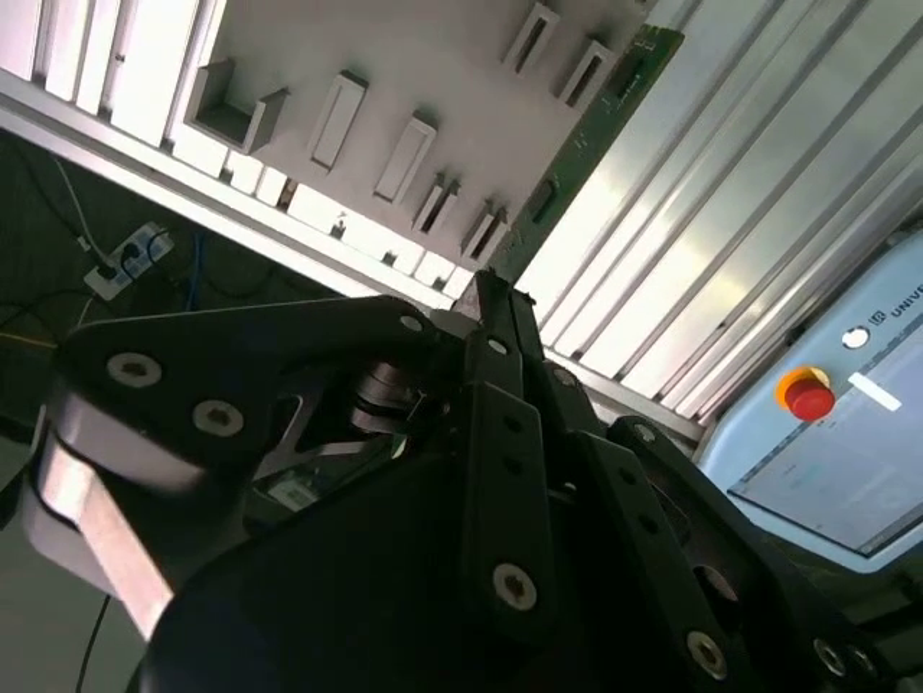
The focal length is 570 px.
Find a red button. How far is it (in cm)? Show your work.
Position in the image: (809, 397)
Edge pixels: (793, 383), (825, 415)
Span in pixels = sqrt((825 - 793)^2 + (415 - 383)^2) = 45 px
Physical span ≈ 3.0 cm
Depth = focal length * physical span / span in pixels = 570 * 3.0 / 45 = 38.0 cm
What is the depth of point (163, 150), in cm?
36.9
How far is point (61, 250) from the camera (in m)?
1.301
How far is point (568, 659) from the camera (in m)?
0.069
